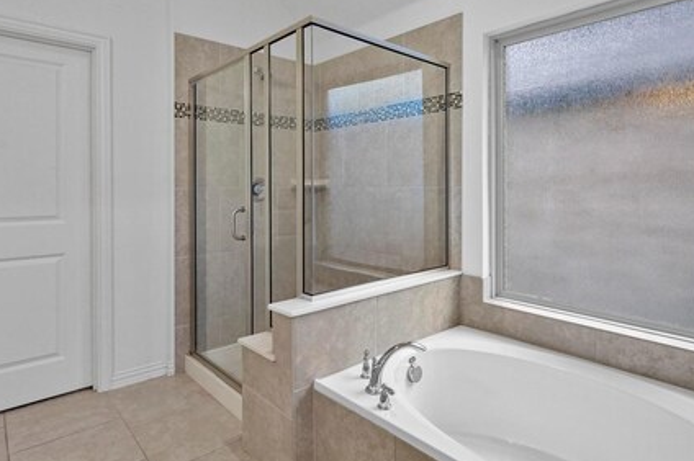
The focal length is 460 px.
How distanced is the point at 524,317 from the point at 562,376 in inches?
14.2

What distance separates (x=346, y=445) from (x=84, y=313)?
5.99 ft

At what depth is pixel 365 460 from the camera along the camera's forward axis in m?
1.59

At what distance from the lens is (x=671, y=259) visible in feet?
5.69

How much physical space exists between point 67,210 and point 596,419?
2.74m

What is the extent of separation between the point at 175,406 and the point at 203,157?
1398 mm

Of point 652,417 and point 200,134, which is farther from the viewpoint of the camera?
point 200,134

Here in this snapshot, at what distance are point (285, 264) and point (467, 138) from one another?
1122 mm

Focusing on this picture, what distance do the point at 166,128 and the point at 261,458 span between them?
191cm

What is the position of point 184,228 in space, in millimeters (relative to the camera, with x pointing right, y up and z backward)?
(-1007, 28, -2899)

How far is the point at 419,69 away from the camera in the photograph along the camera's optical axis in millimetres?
2324

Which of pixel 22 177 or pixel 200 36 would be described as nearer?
pixel 22 177

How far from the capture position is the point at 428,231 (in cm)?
242

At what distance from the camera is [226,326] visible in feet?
8.71

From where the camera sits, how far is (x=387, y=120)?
2.30 meters

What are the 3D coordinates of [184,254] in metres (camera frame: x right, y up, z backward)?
(-1.01, -0.13, -2.91)

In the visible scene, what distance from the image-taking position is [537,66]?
82.8 inches

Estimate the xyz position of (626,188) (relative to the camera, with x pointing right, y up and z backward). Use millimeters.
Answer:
(1166, 178, -1833)

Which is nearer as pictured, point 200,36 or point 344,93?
point 344,93

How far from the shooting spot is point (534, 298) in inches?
87.0

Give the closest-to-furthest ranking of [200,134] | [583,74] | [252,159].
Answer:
[583,74], [252,159], [200,134]

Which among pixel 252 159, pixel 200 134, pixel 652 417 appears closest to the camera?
pixel 652 417

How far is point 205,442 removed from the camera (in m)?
2.18
